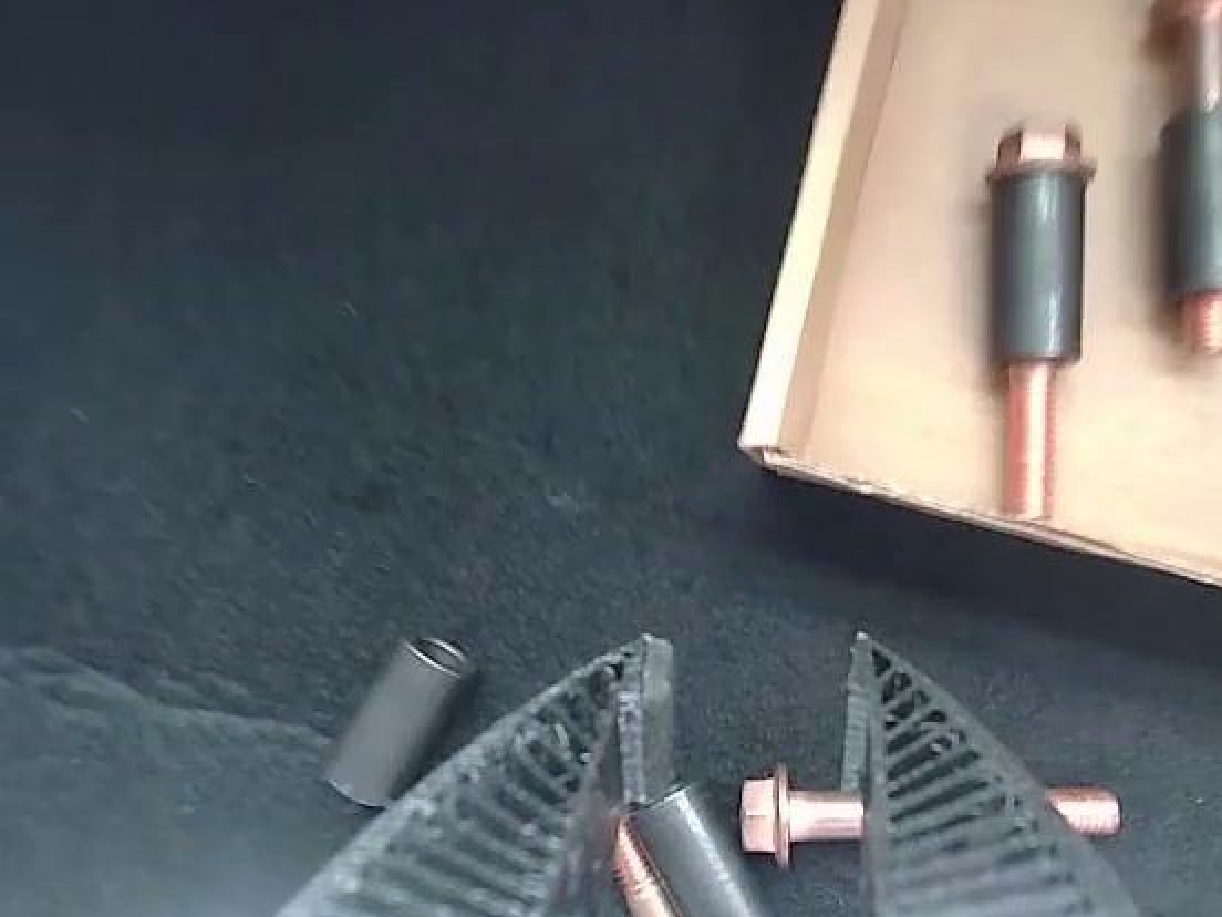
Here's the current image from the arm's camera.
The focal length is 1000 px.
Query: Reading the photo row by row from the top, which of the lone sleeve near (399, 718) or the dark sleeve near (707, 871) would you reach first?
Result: the lone sleeve
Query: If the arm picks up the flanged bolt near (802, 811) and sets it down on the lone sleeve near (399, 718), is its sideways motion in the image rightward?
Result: no
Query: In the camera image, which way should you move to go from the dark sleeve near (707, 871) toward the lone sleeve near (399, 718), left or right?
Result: left
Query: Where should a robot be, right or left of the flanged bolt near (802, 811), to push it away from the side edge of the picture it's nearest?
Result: right
